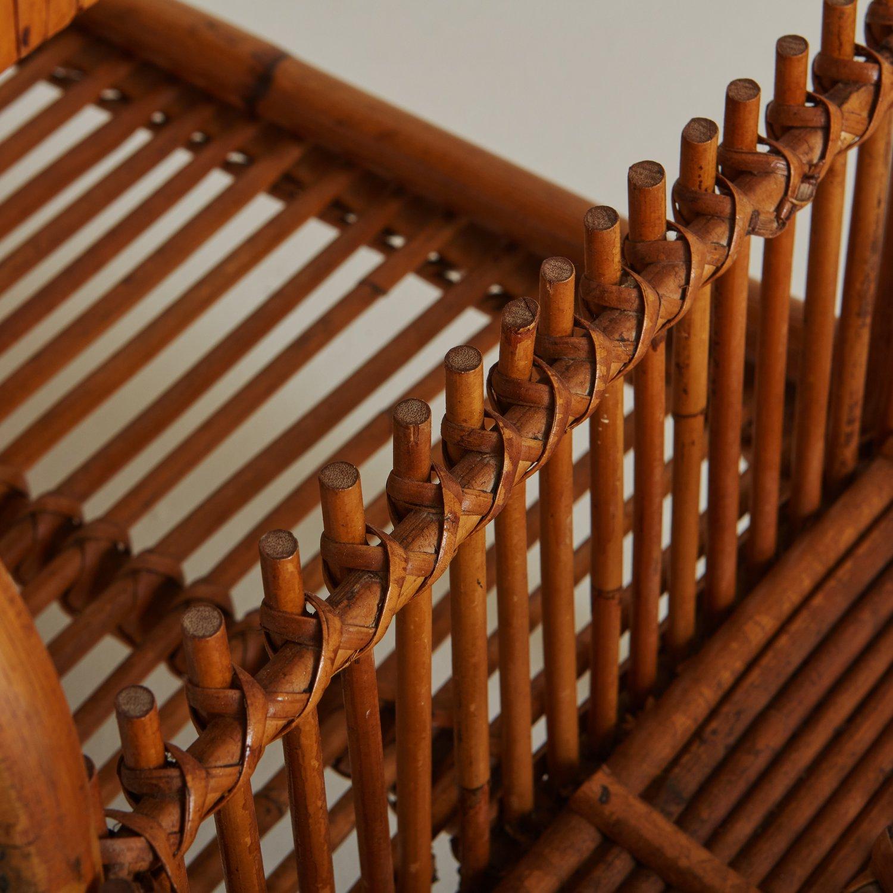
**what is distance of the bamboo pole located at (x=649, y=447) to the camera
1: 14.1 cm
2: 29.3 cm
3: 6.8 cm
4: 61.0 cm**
4: 61.0 cm

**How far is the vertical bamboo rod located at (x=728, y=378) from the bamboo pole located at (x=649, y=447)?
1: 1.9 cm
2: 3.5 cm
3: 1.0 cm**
2: 3.5 cm

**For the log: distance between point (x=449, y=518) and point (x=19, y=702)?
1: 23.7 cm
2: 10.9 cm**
2: 10.9 cm

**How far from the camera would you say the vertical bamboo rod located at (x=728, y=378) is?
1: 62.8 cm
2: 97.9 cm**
1: 62.8 cm

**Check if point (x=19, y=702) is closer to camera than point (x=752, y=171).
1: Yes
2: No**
1: Yes

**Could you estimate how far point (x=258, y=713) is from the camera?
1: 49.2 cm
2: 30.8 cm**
1: 49.2 cm

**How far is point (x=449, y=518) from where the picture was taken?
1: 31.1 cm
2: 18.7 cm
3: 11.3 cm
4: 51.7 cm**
4: 51.7 cm

